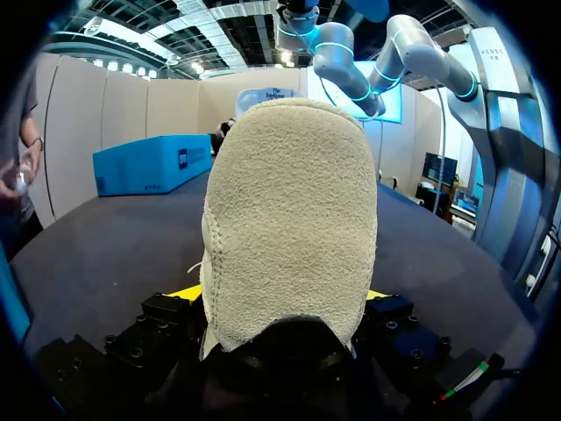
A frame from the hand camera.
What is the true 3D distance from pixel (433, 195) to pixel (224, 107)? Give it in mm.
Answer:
Just about 2976 millimetres.
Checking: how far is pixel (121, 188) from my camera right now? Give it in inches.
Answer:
About 14.5 inches.
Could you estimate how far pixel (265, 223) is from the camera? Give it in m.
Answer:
Pixel (265, 223) sits about 0.055 metres away.
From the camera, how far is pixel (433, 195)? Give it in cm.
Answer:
The depth is 168.8 centimetres.
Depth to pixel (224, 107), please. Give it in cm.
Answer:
Estimated at 219.2 centimetres.
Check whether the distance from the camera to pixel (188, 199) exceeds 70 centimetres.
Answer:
No.
